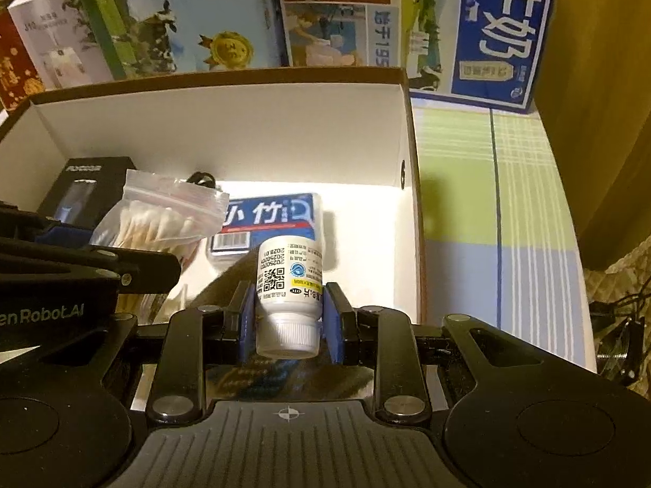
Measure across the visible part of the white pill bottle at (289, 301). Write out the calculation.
Actual span: about 4.5 cm
Endpoints: (289, 235), (289, 358)
Span in pixels = 358 - 235 = 123 px
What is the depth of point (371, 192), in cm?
33.1
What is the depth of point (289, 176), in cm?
34.1
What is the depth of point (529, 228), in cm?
28.6
